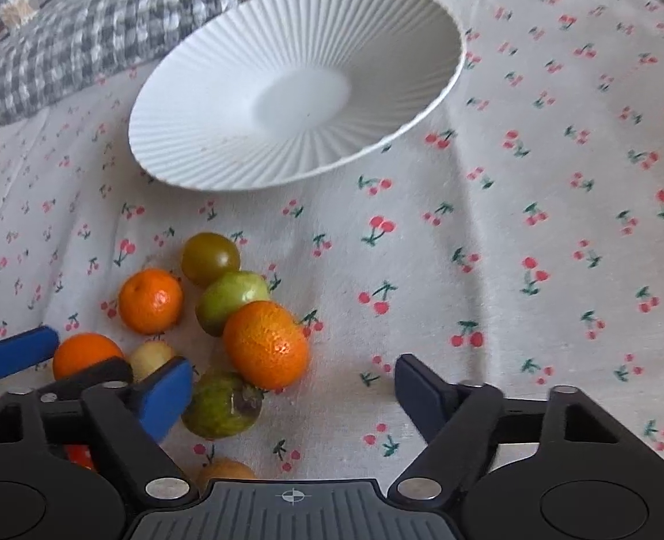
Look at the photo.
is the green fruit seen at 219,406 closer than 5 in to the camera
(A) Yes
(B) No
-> (B) No
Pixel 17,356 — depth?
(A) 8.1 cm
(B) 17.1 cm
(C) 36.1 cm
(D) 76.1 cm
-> (B) 17.1 cm
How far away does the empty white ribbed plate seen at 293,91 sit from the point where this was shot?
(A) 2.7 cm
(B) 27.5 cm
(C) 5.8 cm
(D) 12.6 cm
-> (B) 27.5 cm
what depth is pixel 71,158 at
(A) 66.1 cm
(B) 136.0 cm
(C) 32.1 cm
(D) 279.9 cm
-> (C) 32.1 cm
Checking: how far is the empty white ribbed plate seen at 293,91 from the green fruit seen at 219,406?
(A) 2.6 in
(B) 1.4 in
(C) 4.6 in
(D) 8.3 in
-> (D) 8.3 in
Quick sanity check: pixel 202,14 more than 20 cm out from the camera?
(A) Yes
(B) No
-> (A) Yes
